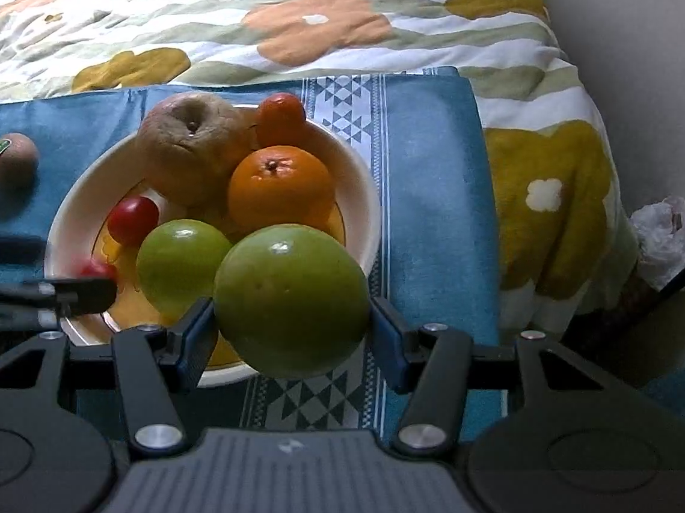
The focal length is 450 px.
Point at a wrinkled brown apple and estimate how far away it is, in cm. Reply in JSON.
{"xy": [193, 149], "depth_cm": 25.2}
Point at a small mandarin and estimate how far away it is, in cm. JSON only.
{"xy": [281, 118], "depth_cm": 27.3}
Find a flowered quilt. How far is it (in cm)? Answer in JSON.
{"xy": [222, 23], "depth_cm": 85.7}
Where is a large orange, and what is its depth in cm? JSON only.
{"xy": [281, 186], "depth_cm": 23.8}
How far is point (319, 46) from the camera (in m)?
0.775
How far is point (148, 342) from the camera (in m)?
0.094
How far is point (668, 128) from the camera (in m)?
0.566
